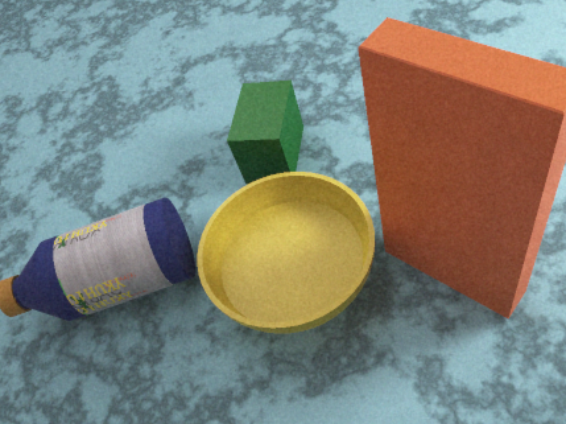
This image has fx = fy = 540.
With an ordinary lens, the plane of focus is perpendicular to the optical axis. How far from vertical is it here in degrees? 52 deg
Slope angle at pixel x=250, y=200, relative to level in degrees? 76 deg
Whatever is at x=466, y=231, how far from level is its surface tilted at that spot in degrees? 90 deg
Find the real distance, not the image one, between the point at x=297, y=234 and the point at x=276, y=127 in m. 0.09 m
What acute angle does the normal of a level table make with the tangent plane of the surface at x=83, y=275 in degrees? 46 deg
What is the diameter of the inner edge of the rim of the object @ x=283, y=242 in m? 0.12 m
